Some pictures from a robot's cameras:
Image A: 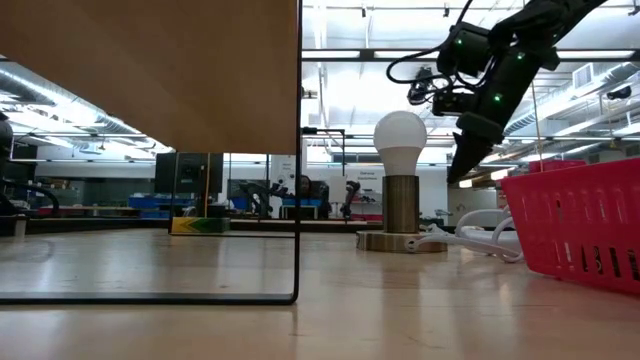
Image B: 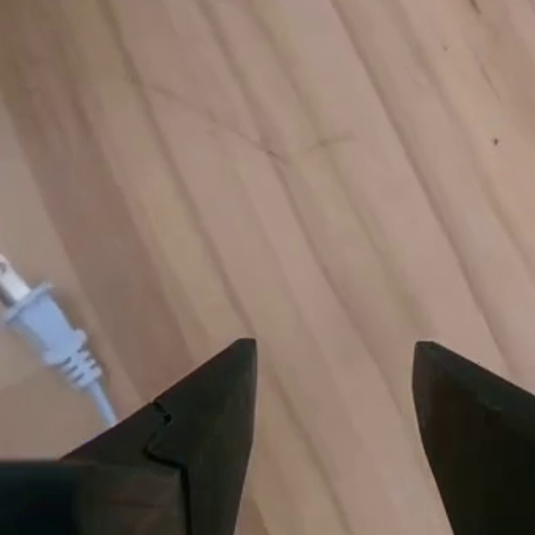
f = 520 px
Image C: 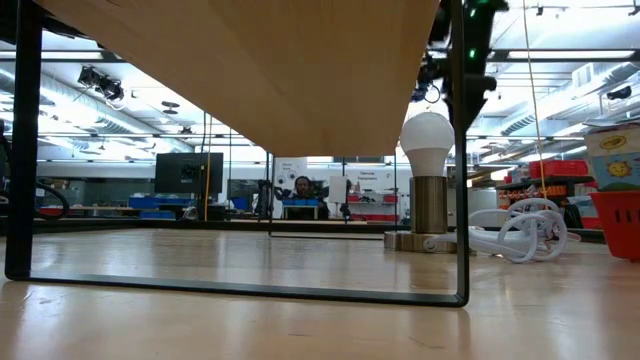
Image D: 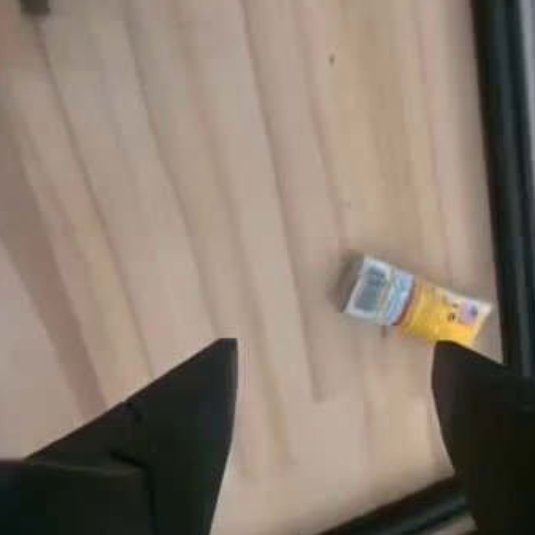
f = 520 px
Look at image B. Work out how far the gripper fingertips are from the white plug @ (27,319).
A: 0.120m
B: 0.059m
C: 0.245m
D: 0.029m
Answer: A
